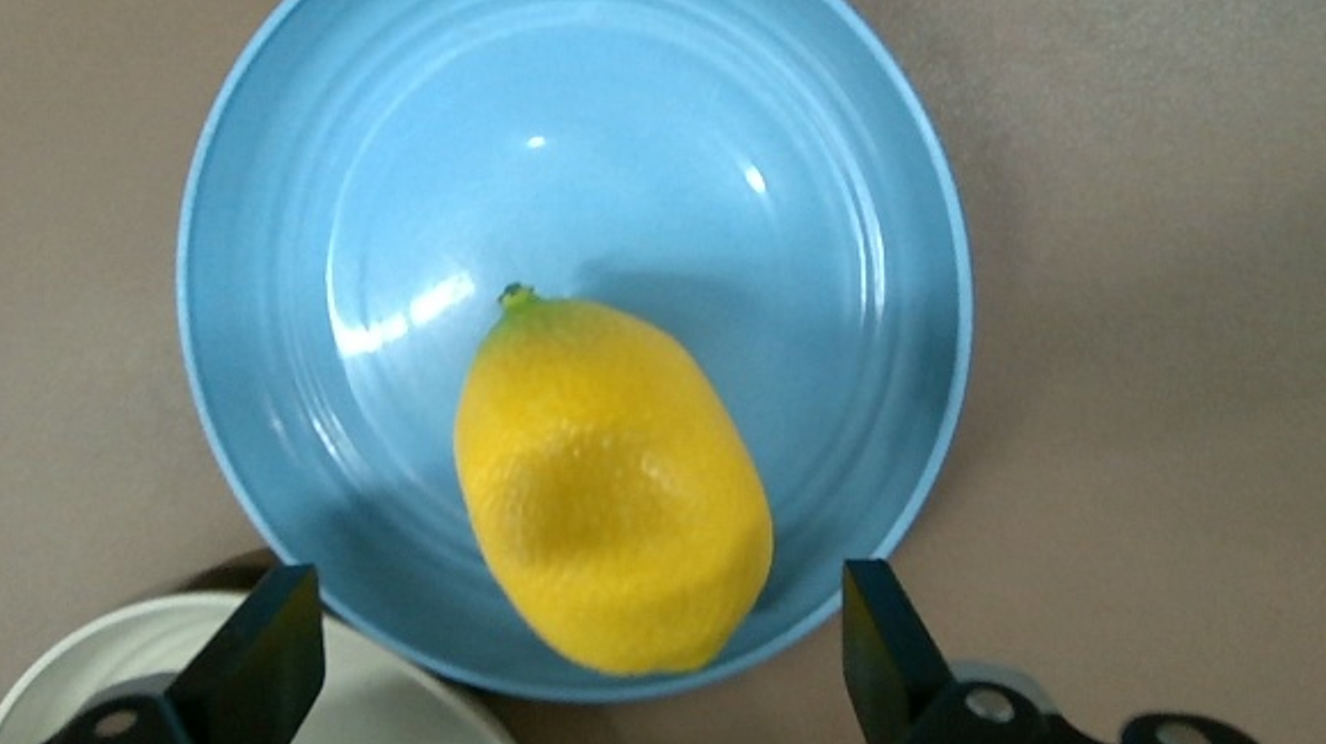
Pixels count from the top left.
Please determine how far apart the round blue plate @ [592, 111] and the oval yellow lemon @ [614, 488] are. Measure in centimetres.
9.8 centimeters.
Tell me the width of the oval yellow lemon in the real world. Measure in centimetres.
6.0 centimeters.
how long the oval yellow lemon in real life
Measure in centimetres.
9.2 centimeters.
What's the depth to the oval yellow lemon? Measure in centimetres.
17.2 centimeters.
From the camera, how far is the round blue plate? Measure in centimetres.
22.6 centimeters.
